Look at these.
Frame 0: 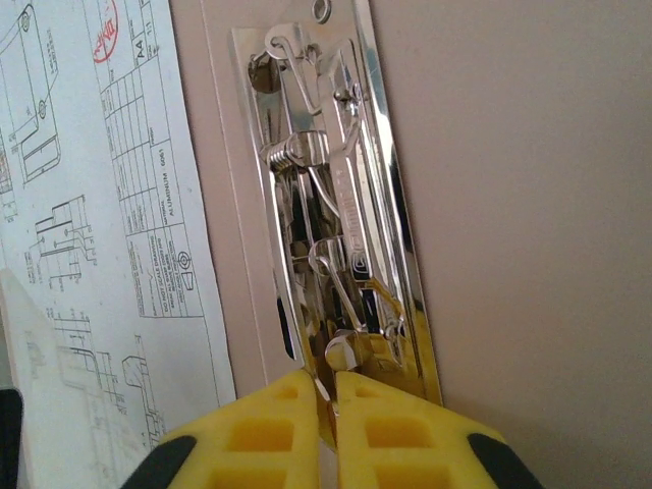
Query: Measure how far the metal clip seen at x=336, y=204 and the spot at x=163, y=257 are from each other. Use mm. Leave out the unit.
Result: 90
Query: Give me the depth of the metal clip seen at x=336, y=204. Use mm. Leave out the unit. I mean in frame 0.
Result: 83
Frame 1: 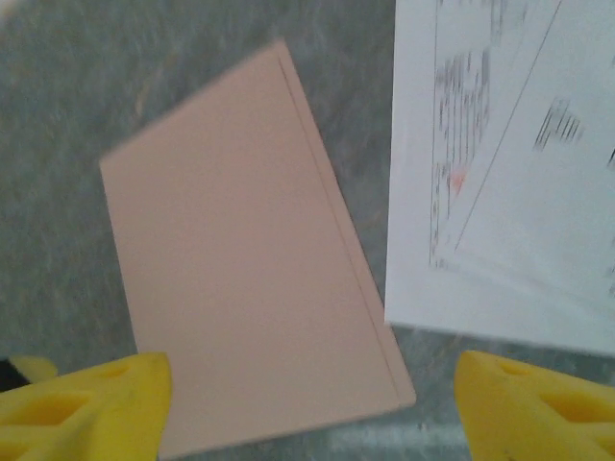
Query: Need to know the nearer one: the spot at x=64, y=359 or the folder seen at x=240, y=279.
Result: folder seen at x=240, y=279
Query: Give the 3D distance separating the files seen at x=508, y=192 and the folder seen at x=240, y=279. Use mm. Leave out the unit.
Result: 217
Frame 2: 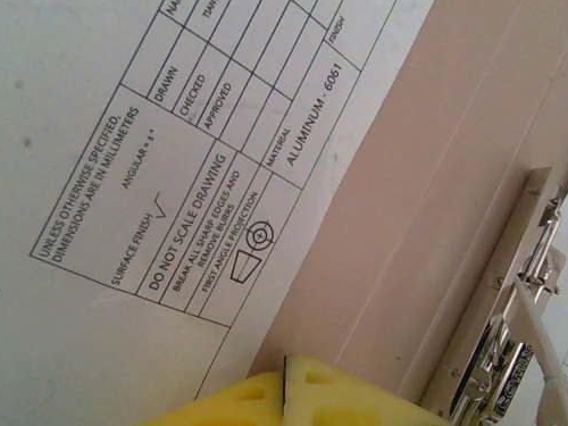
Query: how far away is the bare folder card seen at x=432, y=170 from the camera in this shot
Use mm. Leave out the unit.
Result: 99
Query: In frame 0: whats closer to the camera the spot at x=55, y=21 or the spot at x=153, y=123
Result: spot at x=153, y=123
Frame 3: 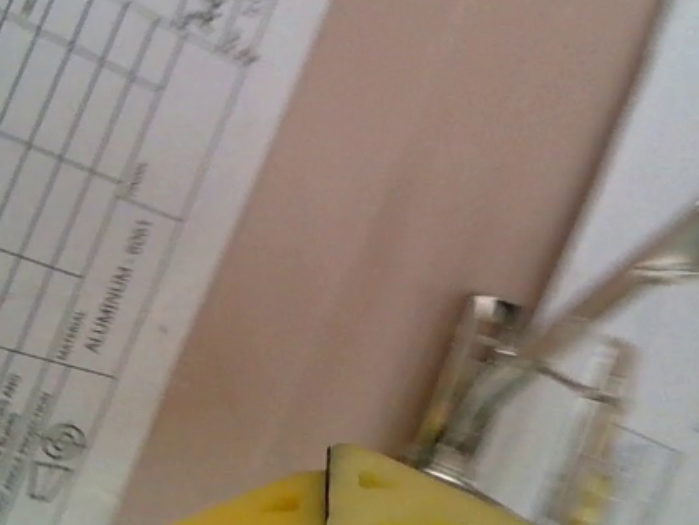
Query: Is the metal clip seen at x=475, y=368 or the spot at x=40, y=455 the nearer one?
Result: spot at x=40, y=455
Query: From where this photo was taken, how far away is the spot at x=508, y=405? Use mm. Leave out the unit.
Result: 132
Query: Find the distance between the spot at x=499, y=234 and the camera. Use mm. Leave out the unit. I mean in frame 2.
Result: 112
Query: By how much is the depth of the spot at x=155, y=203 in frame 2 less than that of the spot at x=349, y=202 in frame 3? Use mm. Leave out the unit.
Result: 38
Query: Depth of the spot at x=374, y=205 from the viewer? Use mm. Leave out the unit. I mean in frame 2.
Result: 93
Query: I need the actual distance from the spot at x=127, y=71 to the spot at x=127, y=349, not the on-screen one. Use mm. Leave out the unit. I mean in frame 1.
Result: 310
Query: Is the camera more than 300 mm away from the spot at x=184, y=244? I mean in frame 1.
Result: Yep.
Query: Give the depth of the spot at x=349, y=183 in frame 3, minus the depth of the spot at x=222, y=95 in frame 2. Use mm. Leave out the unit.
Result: 35
